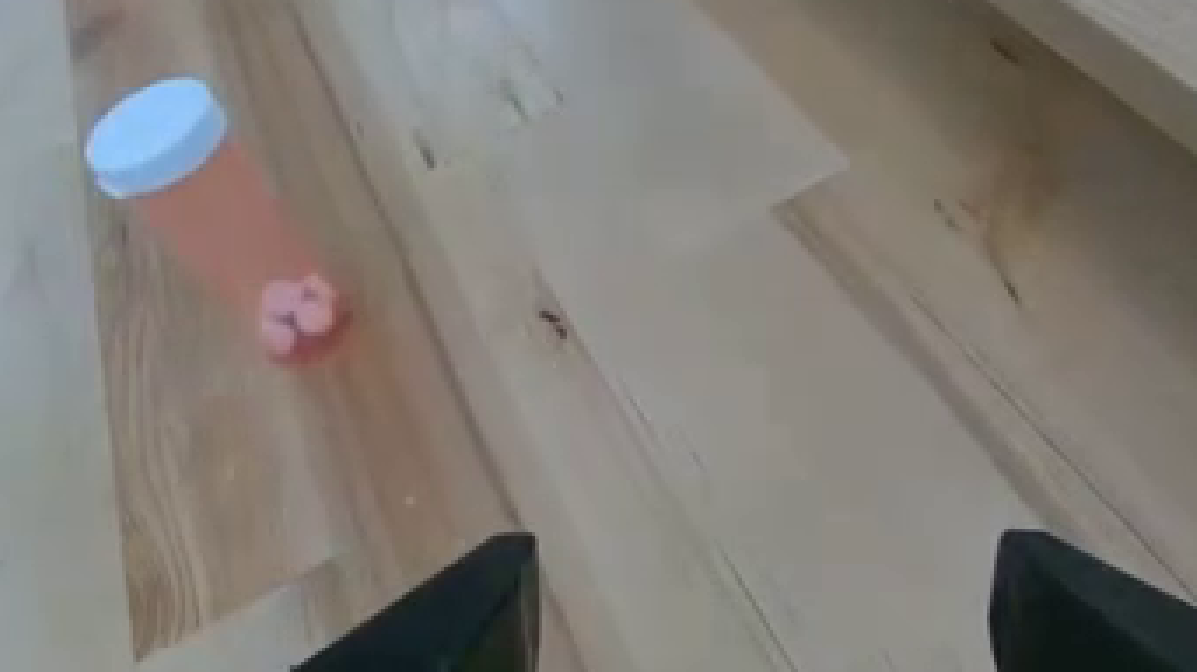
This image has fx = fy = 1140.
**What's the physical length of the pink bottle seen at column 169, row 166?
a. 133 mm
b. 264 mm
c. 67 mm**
c.

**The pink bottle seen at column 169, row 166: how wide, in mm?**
24 mm.

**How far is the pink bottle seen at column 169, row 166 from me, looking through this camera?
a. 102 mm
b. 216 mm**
b.

